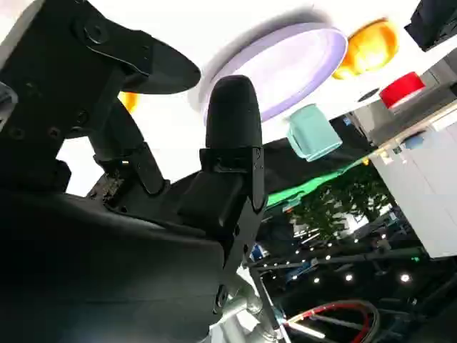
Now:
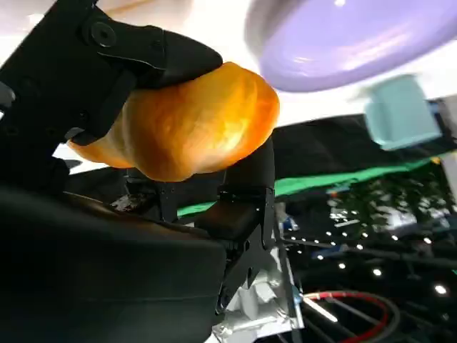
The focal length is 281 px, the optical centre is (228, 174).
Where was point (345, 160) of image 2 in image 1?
[289, 177]
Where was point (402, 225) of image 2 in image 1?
[358, 227]
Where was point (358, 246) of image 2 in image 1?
[325, 257]
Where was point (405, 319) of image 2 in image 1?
[383, 315]
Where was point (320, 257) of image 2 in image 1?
[295, 277]
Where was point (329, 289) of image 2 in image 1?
[310, 306]
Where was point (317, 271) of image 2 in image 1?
[294, 292]
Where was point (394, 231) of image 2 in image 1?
[353, 235]
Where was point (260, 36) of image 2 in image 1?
[197, 100]
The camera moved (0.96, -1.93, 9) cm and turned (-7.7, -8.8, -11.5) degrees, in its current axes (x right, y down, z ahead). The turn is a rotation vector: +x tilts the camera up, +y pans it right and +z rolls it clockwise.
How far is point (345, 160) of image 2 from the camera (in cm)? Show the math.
Match in image 1: (289, 177)
Lens distortion: small
Corrected for the turn = (289, 177) rotated by (7.7, 8.8, 11.5) degrees = (338, 156)
Shift in x = 338 - 345 = -7 px, too small to triangulate
Depth ~ 91.0 cm
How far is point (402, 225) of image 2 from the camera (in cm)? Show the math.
Match in image 1: (358, 227)
Lens distortion: small
Corrected for the turn = (358, 227) rotated by (7.7, 8.8, 11.5) degrees = (400, 222)
Shift in y = 222 - 225 = -3 px, too small to triangulate
Depth ~ 426.9 cm
